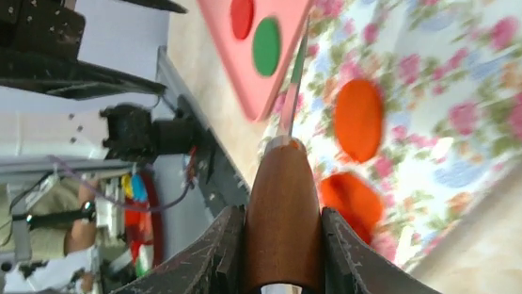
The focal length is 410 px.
Input: From this photo, how wide is the brown wooden handle at (283,242)?
Output: Around 2.3 cm.
Input: what depth is the ragged orange-red dough at (358,101) at
Output: Around 31.5 cm.
Input: I need the actual distance from the ragged orange-red dough at (358,101) to the brown wooden handle at (283,242), not the on-screen one.
Output: Around 21.7 cm.
